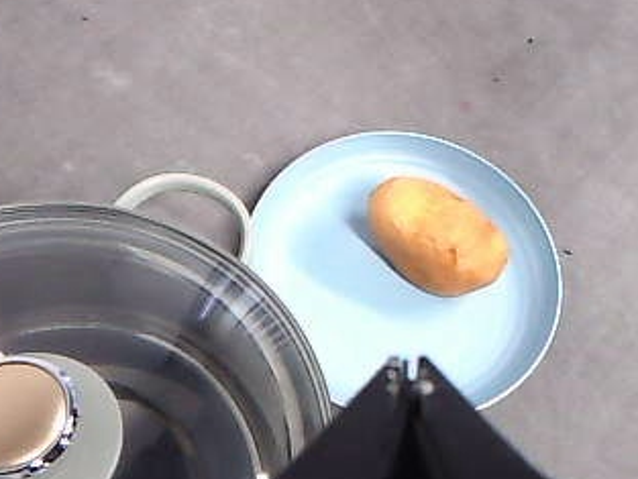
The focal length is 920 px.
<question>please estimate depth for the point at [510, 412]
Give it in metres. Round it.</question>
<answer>0.56 m</answer>
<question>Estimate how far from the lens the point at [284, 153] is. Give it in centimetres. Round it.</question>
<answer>64 cm</answer>
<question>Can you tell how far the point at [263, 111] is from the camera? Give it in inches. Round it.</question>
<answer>26 in</answer>
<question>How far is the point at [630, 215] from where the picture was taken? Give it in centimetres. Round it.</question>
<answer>64 cm</answer>
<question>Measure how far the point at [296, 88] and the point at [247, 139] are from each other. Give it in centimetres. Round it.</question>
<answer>6 cm</answer>
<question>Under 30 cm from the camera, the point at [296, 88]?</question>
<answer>no</answer>
